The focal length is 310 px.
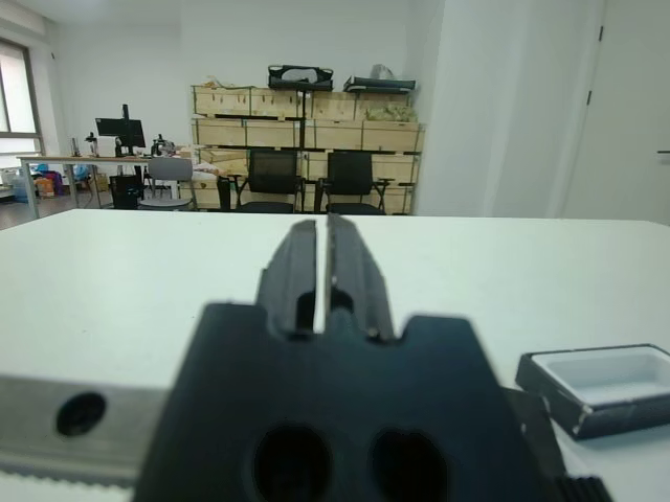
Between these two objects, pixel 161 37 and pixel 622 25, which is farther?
pixel 161 37

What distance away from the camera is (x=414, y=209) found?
9.729 feet

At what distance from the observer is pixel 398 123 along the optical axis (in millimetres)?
2861

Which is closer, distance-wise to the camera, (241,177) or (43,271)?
(43,271)

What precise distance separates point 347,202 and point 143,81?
3167 millimetres

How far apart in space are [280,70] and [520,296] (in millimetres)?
3084

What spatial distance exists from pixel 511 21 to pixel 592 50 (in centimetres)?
66.3

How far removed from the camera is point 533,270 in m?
0.41

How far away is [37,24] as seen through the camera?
12.440ft

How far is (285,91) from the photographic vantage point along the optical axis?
116.06 inches

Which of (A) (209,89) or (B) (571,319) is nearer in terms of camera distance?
(B) (571,319)

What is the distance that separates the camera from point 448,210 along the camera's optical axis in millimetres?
2809

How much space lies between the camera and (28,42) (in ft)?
12.33

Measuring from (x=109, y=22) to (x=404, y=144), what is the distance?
3986mm

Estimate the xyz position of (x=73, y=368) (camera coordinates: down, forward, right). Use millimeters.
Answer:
(79, 209, -168)

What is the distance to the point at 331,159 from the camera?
2781mm

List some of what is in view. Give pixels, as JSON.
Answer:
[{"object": "box", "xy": [606, 388]}]

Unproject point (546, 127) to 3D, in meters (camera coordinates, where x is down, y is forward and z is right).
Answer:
(-1.026, 2.483, 1.847)
